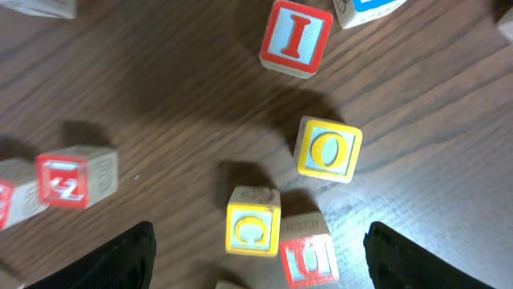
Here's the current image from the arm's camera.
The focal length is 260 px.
Measuring how far the paler cube at x=77, y=168 is from the yellow cube at x=329, y=143, with the tape's end hooked on the paler cube at x=77, y=168, which way does the tape run across the photo: right or left?
Options: right | left
right
If this image were rotated 180 degrees, on which side of the paler cube at x=77, y=168 would the yellow cube at x=329, y=143 be, right or left?
Options: right | left
left
